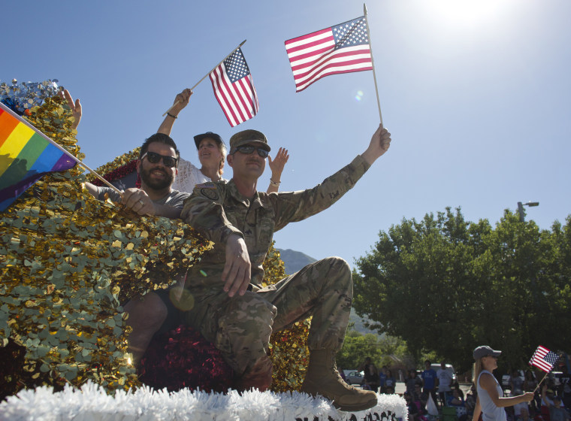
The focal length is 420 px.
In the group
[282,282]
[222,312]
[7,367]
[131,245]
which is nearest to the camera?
[7,367]

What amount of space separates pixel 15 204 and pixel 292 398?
5.29 ft

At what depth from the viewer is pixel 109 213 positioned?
2.06 metres

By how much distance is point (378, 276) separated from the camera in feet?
100

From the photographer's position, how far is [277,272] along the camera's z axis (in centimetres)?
380

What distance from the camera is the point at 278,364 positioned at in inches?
123

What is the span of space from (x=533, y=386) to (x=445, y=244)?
15.4 m

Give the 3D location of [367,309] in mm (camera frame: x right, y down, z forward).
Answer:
(5605, 6794, 28562)

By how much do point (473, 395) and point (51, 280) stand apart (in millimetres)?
14388

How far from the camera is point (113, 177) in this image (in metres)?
4.98

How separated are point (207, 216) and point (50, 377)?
3.68 ft

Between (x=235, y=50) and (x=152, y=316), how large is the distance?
512 centimetres

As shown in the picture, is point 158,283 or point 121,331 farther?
point 158,283

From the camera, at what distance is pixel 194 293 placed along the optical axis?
106 inches

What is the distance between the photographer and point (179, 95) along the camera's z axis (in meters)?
5.07

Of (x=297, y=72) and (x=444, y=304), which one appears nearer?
(x=297, y=72)

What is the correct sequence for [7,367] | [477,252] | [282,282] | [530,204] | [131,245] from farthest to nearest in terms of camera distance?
[477,252] → [530,204] → [282,282] → [131,245] → [7,367]

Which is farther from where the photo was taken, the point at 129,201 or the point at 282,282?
the point at 282,282

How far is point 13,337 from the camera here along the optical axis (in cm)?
165

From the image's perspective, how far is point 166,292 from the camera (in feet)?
8.87

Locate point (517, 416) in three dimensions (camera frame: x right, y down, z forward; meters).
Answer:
(6.99, 6.22, 12.52)

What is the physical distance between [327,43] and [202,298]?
391cm

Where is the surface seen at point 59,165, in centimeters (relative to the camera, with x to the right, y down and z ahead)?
(-108, -21, 199)
